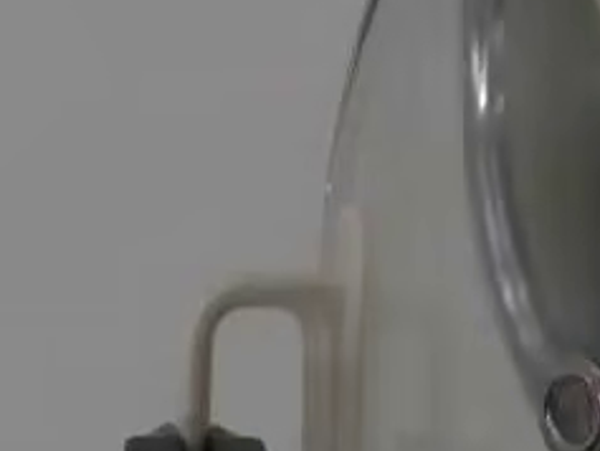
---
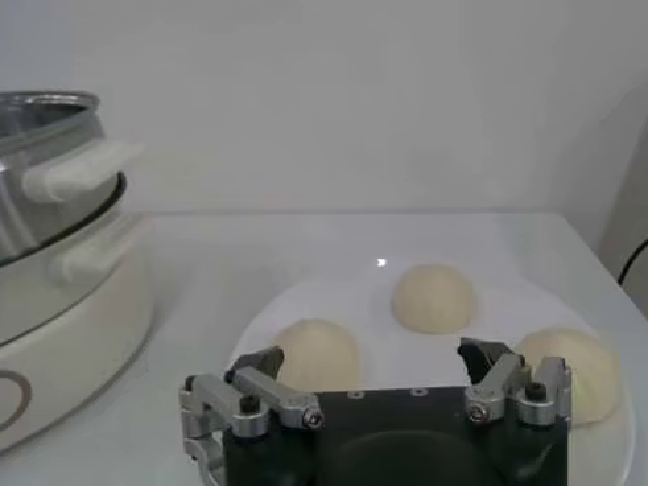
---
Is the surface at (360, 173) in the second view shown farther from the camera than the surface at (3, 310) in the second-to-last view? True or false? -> true
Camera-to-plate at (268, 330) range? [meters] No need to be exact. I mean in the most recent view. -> 0.42m
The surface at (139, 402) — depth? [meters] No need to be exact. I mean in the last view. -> 0.37m
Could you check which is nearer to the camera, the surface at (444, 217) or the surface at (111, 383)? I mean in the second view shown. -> the surface at (111, 383)
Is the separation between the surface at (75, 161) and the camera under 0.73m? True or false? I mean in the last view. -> true
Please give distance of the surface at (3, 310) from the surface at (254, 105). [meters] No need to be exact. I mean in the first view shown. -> 0.19m
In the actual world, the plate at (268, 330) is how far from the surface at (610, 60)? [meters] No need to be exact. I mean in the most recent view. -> 0.53m
